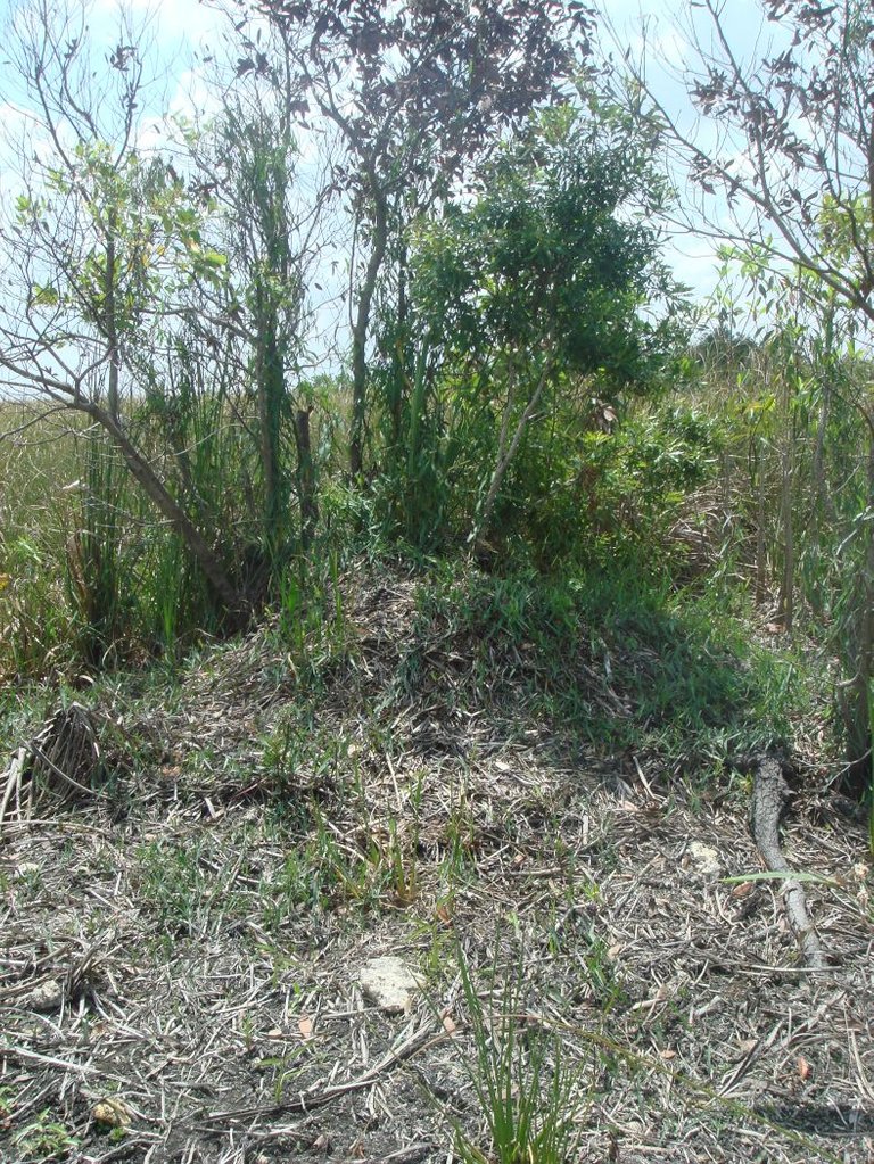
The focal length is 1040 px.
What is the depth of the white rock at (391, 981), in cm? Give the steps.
Edges: (363, 966), (411, 1004)
Physical size ≈ 17.1 cm
Size in the image = sqrt((411 - 363)^2 + (1004 - 966)^2) = 61 px
Distance = focal length * physical size / size in the image = 1040 * 17.1 / 61 = 291.5 cm
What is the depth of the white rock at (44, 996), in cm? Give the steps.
Edges: (25, 998), (63, 998)
Physical size ≈ 10.6 cm
Size in the image = 63 - 25 = 38 px
Distance = focal length * physical size / size in the image = 1040 * 10.6 / 38 = 290.1 cm
